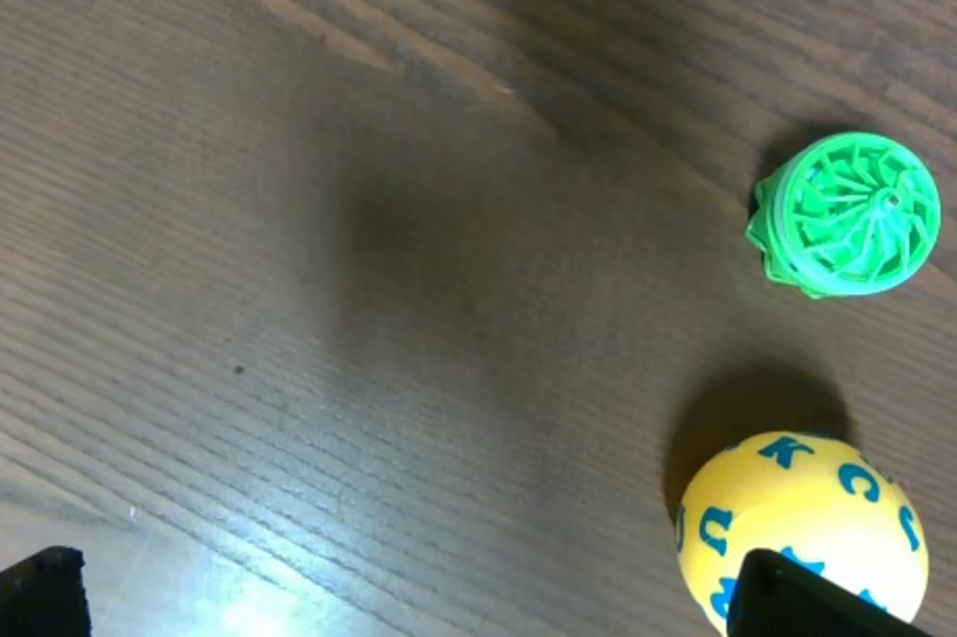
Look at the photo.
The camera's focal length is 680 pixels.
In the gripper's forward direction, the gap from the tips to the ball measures 7.3cm.
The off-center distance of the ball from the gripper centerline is 10.5cm right.
